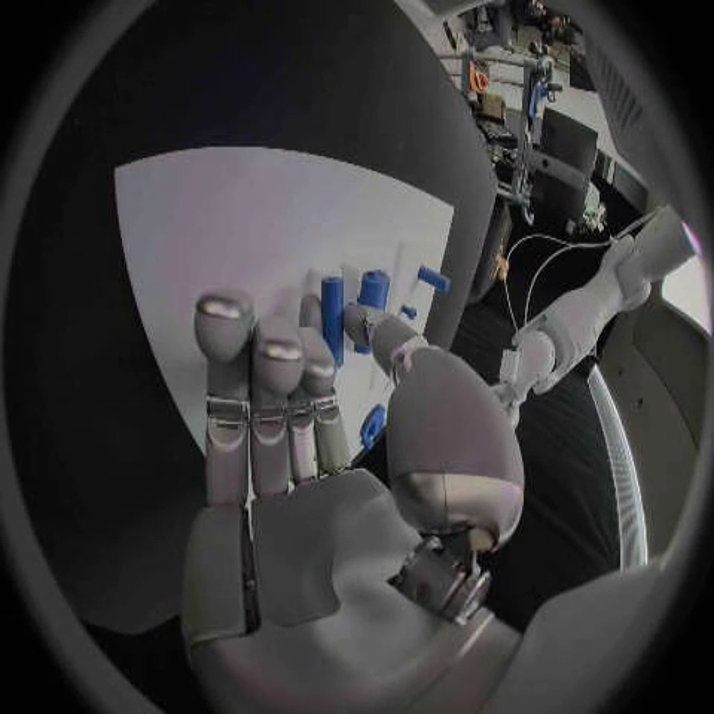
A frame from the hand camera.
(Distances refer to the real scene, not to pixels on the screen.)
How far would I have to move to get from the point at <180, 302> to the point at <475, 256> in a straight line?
~66.5 cm
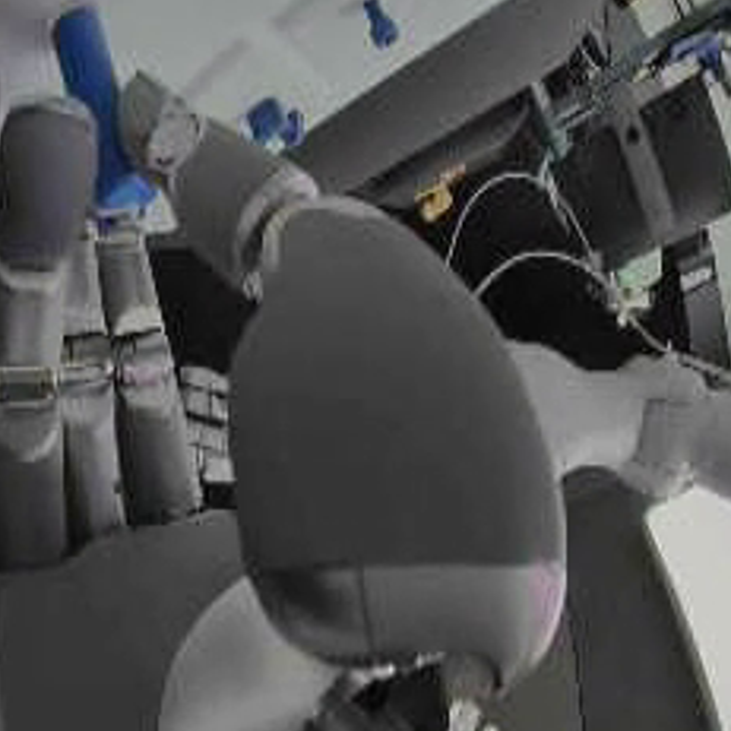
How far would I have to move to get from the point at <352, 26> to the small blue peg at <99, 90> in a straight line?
~16.2 cm
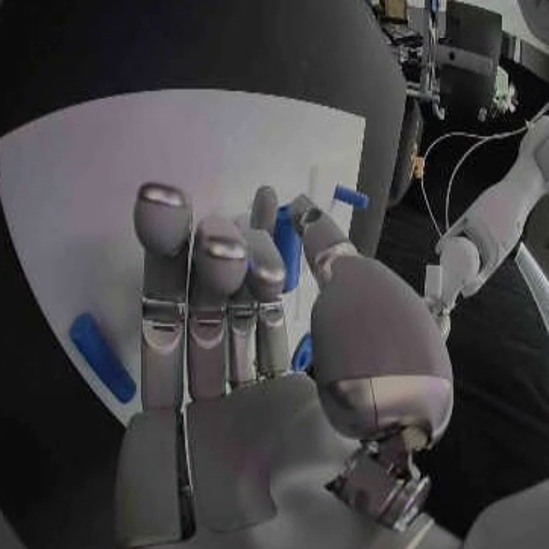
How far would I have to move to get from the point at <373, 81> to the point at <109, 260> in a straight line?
~39.4 cm
